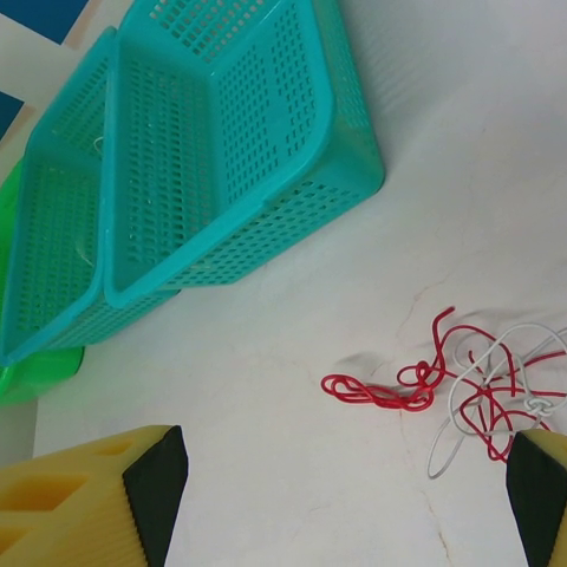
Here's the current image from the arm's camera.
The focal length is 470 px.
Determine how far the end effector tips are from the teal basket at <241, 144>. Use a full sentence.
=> The gap from the gripper tips to the teal basket at <241, 144> is around 43.7 cm.
